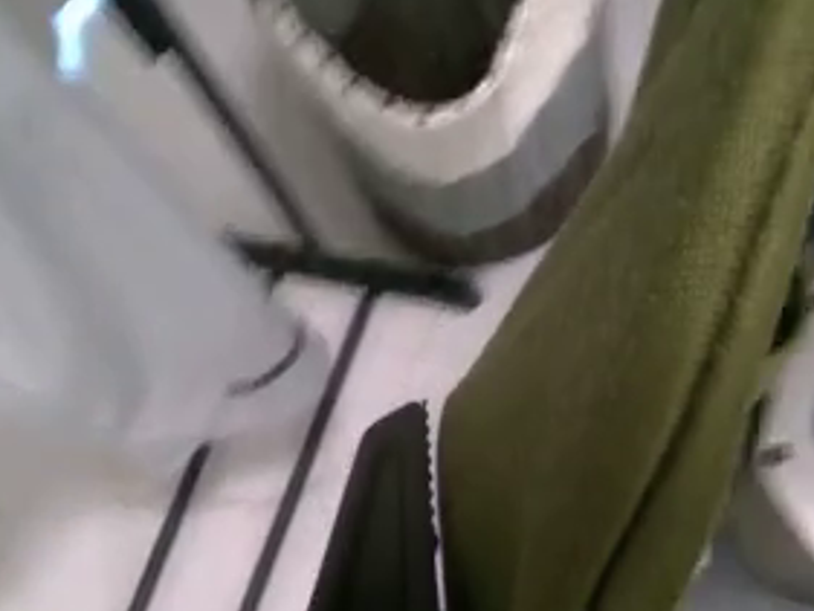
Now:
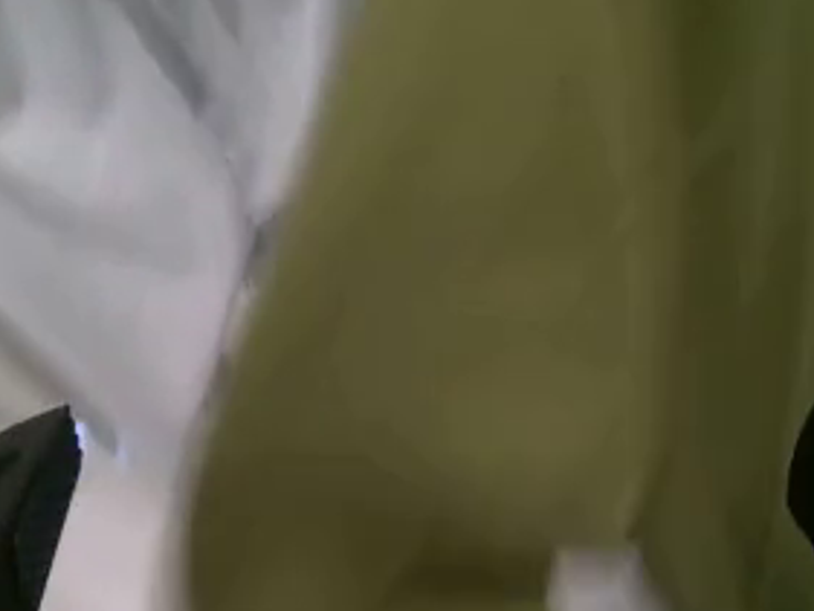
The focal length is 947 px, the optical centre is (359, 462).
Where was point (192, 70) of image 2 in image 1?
out of view
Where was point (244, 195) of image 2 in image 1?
out of view
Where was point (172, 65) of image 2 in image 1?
out of view
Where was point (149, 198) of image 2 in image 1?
out of view
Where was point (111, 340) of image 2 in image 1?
out of view
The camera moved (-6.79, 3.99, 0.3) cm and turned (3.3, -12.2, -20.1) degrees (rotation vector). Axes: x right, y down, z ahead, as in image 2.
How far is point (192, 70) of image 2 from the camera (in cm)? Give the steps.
Match in image 1: out of view, so can't triangulate
Estimated depth: about 56.6 cm
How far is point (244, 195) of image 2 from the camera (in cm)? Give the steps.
Match in image 1: out of view, so can't triangulate
Estimated depth: about 66.2 cm
